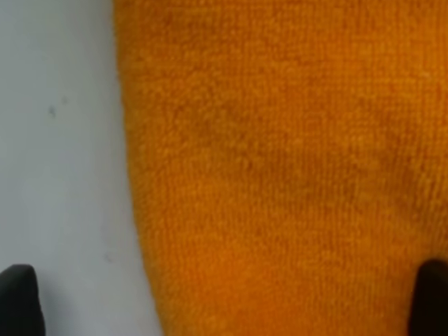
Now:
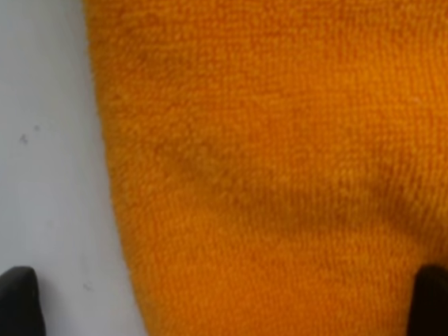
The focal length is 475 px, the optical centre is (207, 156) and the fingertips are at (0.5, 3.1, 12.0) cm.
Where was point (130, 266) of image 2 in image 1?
[140, 230]
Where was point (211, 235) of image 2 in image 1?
[221, 205]
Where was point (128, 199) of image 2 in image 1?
[143, 162]
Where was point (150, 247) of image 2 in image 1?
[161, 212]
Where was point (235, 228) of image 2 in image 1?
[245, 199]
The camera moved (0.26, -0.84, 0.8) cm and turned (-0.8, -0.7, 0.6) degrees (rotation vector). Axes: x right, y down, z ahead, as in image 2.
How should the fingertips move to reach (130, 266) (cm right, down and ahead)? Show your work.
Same point in image 1: (140, 230)
Lens distortion: small
Without the rotation = (140, 230) rotated by (0.8, 0.7, -0.6) degrees = (147, 224)
Parallax in y = 224 - 266 = -42 px
Pixels from centre = 224 - 156 = 68 px
Depth = (focal length × move down - pixels from centre × move ahead) / parallax = (475 × (-0.84) - 68 × 0.8) / (-42) = (-399 - 54.4) / (-42) = -453.4 / (-42) = 10.8 cm
Right of the camera = (x - centre x) × depth / focal length = (130 - 207) × 10.8 / 475 = -1.8 cm
Down from the camera = (y - centre y) × depth / focal length = (266 - 156) × 10.8 / 475 = 2.5 cm
From the fingertips = (right, down, depth) - fingertips = (-1.8, 2.5, 10.8) - (0.5, 3.1, 12.0) = (-2.3, -0.6, -1.2) cm
Between the fingers? maybe
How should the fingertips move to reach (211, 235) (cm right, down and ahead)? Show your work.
Same point in image 1: (221, 205)
Lens distortion: small
Without the rotation = (221, 205) rotated by (0.8, 0.7, -0.6) degrees = (227, 198)
Parallax in y = 198 - 235 = -37 px
Pixels from centre = 198 - 156 = 42 px
Depth = (focal length × move down - pixels from centre × move ahead) / parallax = (475 × (-0.84) - 42 × 0.8) / (-37) = (-399 - 33.6) / (-37) = -432.6 / (-37) = 11.7 cm
Right of the camera = (x - centre x) × depth / focal length = (211 - 207) × 11.7 / 475 = 0.1 cm
Down from the camera = (y - centre y) × depth / focal length = (235 - 156) × 11.7 / 475 = 1.9 cm
From the fingertips = (right, down, depth) - fingertips = (0.1, 1.9, 11.7) - (0.5, 3.1, 12.0) = (-0.4, -1.2, -0.3) cm
Between the fingers? maybe
